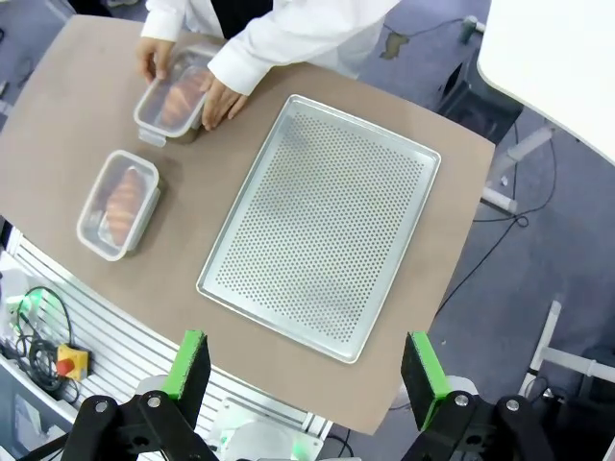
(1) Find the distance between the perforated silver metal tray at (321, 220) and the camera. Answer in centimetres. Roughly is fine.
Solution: 60 cm
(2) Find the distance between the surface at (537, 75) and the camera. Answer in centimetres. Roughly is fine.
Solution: 63 cm
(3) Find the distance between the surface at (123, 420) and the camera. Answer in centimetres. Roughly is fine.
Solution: 9 cm
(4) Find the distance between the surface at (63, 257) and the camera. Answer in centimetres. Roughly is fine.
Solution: 63 cm
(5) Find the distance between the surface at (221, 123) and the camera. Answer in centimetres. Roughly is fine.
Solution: 64 cm
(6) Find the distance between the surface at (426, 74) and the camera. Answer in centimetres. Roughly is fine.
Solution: 160 cm
